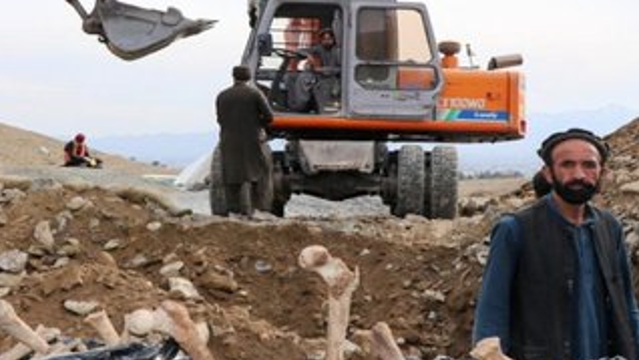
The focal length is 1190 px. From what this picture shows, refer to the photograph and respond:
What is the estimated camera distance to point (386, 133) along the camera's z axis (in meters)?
10.9

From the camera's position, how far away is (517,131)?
1113 centimetres

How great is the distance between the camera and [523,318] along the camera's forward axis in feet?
13.1

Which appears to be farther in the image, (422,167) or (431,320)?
(422,167)

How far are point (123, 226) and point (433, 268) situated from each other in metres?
2.63

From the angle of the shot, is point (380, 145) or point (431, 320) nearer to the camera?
point (431, 320)

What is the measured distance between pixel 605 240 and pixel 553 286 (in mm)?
239

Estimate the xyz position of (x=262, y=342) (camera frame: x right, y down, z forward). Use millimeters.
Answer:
(-344, 972, 7140)

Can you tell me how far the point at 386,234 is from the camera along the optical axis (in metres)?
10.3

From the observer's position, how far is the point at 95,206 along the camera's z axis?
34.0ft

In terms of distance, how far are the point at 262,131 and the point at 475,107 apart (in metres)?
2.11

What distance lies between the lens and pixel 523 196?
13.3 metres

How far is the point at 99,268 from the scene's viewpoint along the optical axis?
8.30 meters

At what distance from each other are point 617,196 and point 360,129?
239 centimetres

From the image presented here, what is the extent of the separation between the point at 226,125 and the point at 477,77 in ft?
8.26

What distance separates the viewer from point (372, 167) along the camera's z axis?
11.5 m

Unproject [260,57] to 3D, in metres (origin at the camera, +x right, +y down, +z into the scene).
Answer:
(-0.53, -1.10, 10.69)

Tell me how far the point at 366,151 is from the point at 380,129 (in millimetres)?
562

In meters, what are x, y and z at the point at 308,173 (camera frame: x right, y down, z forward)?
(-0.11, -0.06, 11.25)

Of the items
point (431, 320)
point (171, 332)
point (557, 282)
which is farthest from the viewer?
point (431, 320)

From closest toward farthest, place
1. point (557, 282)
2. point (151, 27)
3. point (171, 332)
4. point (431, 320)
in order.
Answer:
point (171, 332) → point (557, 282) → point (431, 320) → point (151, 27)

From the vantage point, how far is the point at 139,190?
11036 mm

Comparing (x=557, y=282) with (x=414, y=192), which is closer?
(x=557, y=282)
